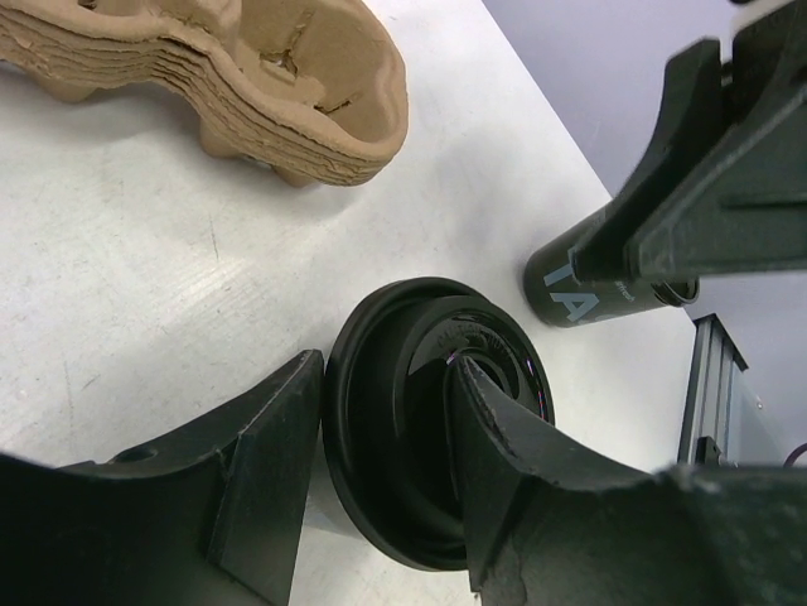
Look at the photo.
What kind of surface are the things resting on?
A scuffed, whitish flat surface
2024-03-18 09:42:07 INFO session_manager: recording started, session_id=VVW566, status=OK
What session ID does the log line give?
The session ID is VVW566.
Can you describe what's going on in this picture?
Dark gripper fingers are around a cup with a black lid lying on its side on a pale surface, with a brown molded-pulp carrier and a dark cylindrical container with light lettering nearby.
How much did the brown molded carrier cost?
The photo doesn't show what it cost, so I can't tell.
